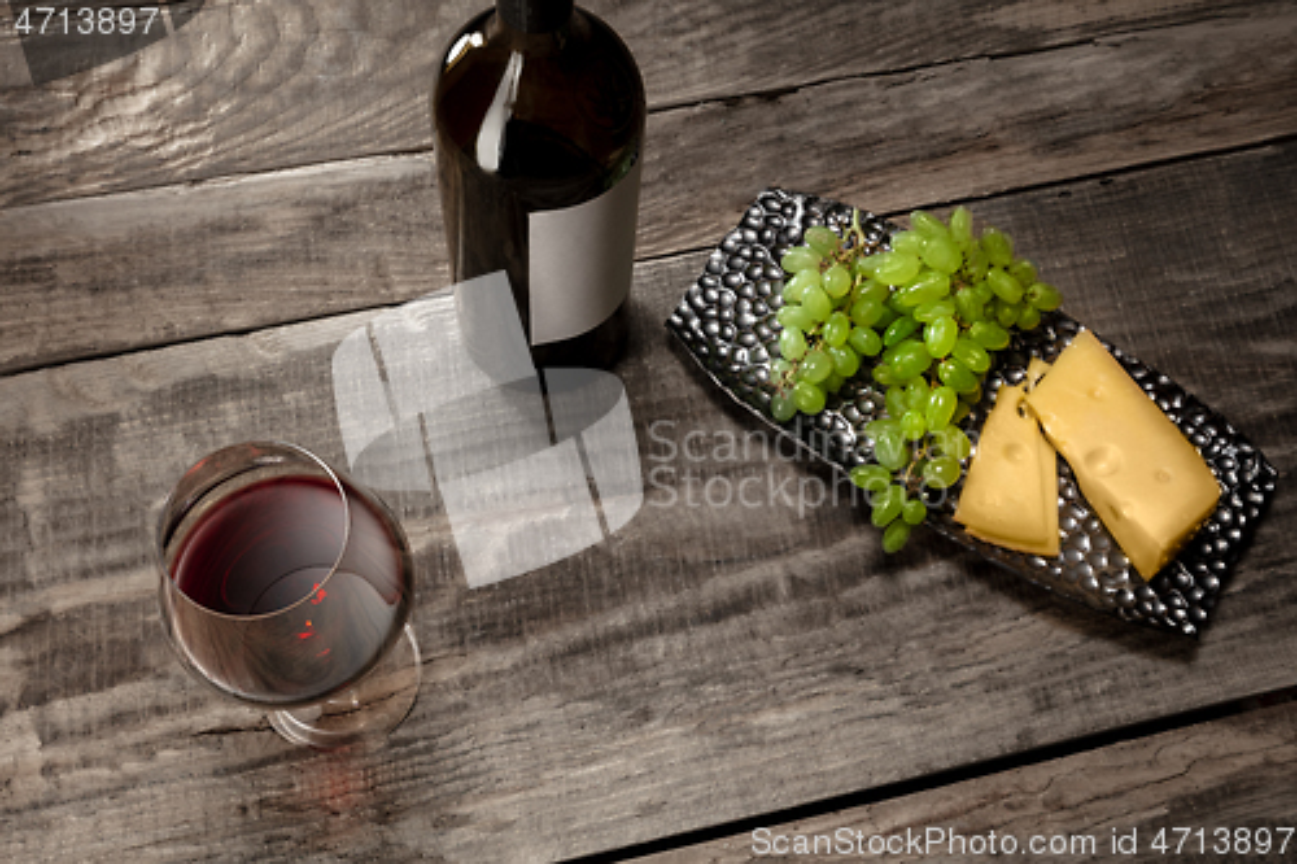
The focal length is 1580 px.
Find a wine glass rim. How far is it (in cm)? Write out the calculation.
Pixel: (229, 476)
Endpoints: (156, 566), (341, 481)
Apparent span = sqrt((341 - 156)^2 + (566 - 481)^2) = 204 px
True span: about 6.8 cm
Distance = focal length * true span / apparent span = 1580 * 6.8 / 204 = 52.7 cm
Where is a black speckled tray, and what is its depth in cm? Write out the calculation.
Pixel: (844, 444)
Endpoints: (699, 278), (1233, 564)
Apparent span = sqrt((1233 - 699)^2 + (564 - 278)^2) = 606 px
True span: about 25.9 cm
Distance = focal length * true span / apparent span = 1580 * 25.9 / 606 = 67.5 cm
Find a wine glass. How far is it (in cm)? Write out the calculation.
Pixel: (291, 592)
Endpoints: (206, 457), (382, 735)
Apparent span = sqrt((382 - 206)^2 + (735 - 457)^2) = 329 px
True span: about 11.5 cm
Distance = focal length * true span / apparent span = 1580 * 11.5 / 329 = 55.2 cm
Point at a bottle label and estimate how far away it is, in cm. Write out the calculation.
Pixel: (582, 260)
Endpoints: (540, 343), (639, 159)
Apparent span = sqrt((639 - 540)^2 + (343 - 159)^2) = 209 px
True span: about 8.0 cm
Distance = focal length * true span / apparent span = 1580 * 8.0 / 209 = 60.5 cm
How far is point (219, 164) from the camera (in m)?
0.74
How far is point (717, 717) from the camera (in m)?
0.64
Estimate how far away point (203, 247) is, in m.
0.72
